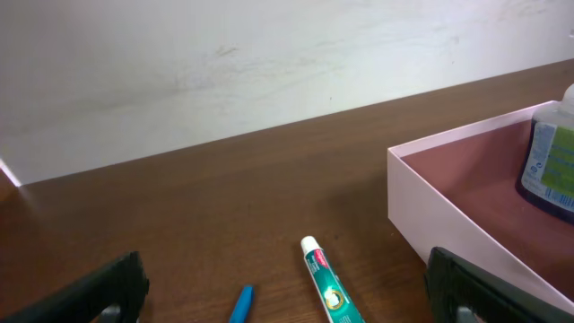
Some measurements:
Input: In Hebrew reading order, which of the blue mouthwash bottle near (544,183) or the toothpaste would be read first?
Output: The blue mouthwash bottle
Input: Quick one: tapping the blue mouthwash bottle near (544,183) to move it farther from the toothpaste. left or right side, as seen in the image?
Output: Left
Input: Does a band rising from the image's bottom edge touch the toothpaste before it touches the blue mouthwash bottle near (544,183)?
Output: Yes
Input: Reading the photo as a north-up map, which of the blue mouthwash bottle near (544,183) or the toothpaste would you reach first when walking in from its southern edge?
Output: The toothpaste
